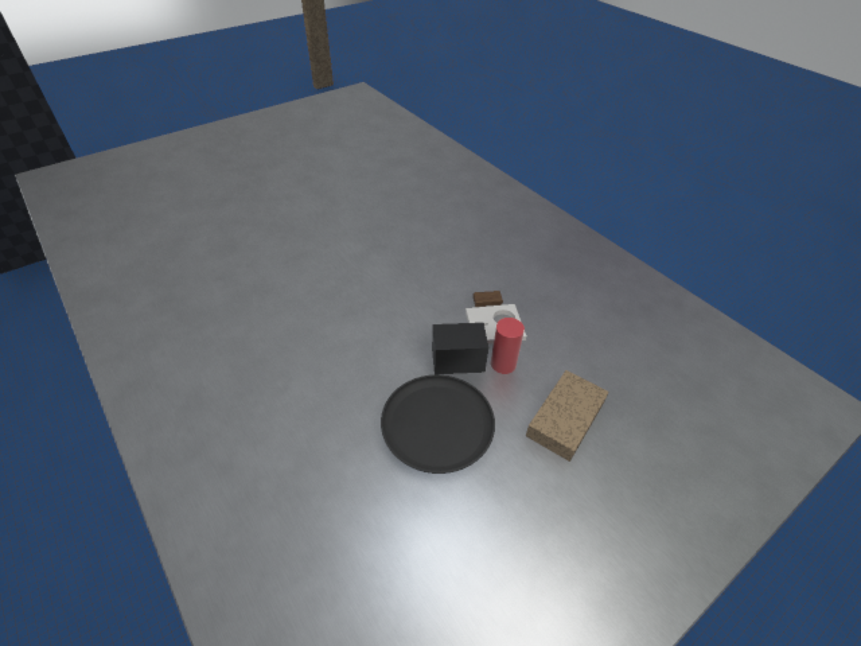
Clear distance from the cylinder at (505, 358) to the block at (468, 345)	1.1 cm
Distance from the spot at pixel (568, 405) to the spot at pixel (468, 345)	17.3 cm
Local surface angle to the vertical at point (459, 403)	90°
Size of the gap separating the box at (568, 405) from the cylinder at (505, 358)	7.3 cm
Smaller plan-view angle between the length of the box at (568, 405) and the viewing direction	34°
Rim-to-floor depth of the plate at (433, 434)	1.1 cm
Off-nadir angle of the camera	44°
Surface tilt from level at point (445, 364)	90°
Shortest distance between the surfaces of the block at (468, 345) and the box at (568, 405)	11.0 cm
